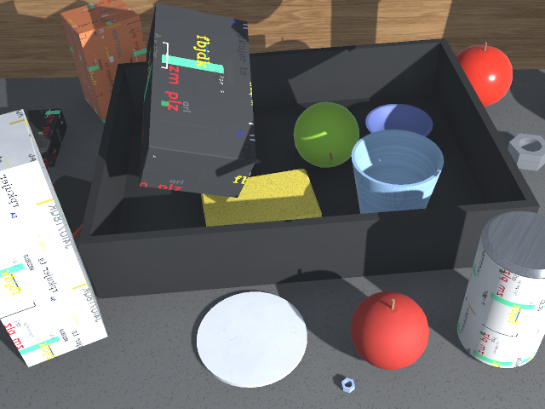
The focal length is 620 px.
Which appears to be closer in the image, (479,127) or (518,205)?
(518,205)

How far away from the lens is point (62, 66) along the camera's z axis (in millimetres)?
1230

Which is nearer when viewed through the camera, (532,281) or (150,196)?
(532,281)

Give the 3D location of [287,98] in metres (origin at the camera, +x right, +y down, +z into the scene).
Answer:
(0.019, -0.135, 0.786)

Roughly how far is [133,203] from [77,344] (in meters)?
0.183

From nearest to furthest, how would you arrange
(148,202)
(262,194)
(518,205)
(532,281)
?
(532,281), (518,205), (262,194), (148,202)

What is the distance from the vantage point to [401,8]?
1.115 metres

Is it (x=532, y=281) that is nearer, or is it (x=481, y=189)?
(x=532, y=281)

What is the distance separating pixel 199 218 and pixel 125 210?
0.083m

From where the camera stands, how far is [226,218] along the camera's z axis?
60.4cm

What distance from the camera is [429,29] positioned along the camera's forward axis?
3.741 ft

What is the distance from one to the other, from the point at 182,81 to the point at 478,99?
12.35 inches

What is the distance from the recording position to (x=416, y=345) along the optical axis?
47.7cm

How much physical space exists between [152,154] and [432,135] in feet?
1.171

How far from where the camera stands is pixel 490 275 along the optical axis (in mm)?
446

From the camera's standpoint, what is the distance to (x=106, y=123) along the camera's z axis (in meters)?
0.655

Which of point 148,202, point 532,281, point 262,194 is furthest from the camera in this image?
point 148,202

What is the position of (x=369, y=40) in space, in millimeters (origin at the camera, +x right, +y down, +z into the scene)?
(182, -309, 1161)

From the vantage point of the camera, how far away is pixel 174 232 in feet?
1.747

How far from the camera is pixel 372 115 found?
73.5cm

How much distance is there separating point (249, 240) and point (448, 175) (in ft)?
0.863

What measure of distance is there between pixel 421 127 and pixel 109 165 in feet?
1.183

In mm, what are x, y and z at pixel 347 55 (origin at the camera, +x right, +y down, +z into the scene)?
(92, -181, 750)
